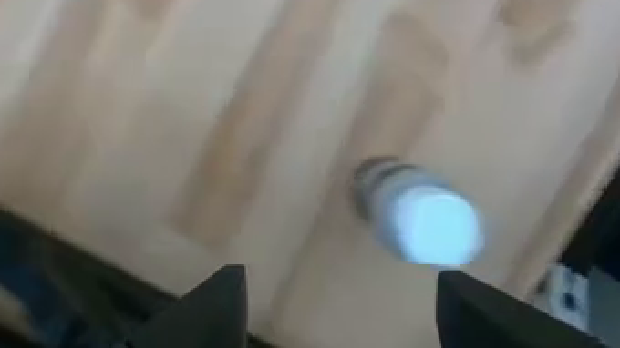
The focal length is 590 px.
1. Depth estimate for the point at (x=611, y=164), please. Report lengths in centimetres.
The camera sees the point at (x=611, y=164) at a depth of 30.7 centimetres.
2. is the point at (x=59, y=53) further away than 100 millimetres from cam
Yes
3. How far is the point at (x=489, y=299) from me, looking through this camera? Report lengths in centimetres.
In camera coordinates, the point at (x=489, y=299) has a depth of 9.1 centimetres.
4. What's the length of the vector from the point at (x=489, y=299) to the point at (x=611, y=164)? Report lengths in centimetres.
Going straight from the point at (x=489, y=299) to the point at (x=611, y=164) covers 25.1 centimetres.
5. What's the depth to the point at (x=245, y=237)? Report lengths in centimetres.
The estimated depth of the point at (x=245, y=237) from the camera is 29.1 centimetres.
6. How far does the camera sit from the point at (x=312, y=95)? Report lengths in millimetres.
From the lens, the point at (x=312, y=95) is about 285 millimetres away.
